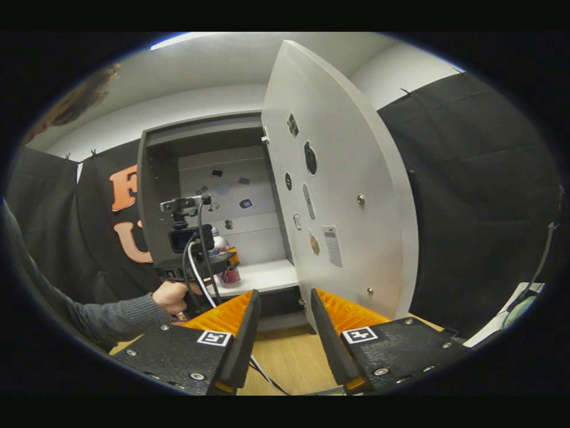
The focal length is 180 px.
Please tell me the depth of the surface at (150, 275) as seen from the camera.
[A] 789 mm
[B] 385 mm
A
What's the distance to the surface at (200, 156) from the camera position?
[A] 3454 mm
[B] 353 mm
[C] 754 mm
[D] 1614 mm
C
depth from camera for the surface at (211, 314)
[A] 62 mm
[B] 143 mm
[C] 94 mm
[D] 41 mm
C
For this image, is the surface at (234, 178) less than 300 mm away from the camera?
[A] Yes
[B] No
B
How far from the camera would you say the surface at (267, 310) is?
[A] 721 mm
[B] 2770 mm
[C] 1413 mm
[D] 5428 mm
A
